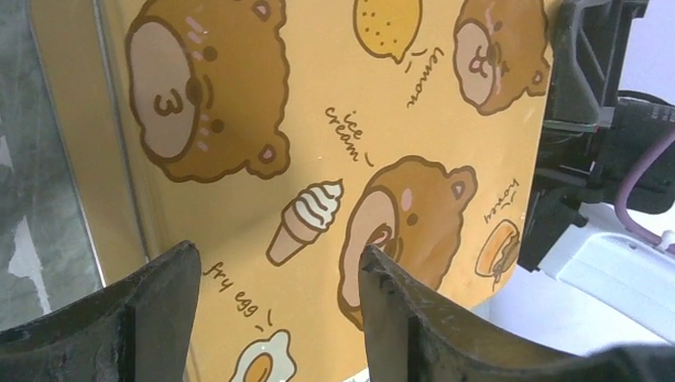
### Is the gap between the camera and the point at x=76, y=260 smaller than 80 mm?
no

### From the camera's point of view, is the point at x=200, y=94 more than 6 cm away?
yes

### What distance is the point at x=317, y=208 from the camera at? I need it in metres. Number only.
0.170

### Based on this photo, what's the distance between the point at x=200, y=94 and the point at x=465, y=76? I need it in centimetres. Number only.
11.1

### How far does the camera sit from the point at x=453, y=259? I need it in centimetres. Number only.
22.7

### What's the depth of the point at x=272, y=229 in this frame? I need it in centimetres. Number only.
16.1

